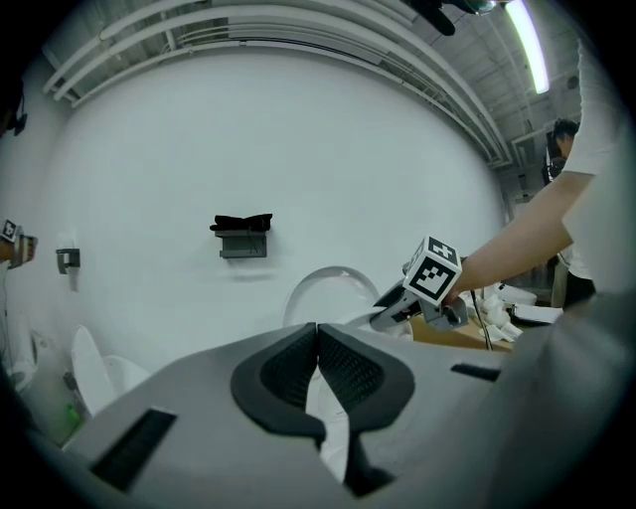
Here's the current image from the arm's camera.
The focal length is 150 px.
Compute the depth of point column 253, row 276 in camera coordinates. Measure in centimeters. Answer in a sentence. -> The distance from the camera to point column 253, row 276 is 56.1 centimeters.
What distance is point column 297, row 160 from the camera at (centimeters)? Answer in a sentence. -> Point column 297, row 160 appears at a camera distance of 62.4 centimeters.
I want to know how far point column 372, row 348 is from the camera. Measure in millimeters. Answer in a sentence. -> From where the picture was taken, point column 372, row 348 is about 71 millimeters away.
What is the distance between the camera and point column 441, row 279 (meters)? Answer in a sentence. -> Point column 441, row 279 sits 0.172 meters from the camera.
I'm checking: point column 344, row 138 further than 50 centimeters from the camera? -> Yep
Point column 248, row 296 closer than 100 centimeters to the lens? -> Yep
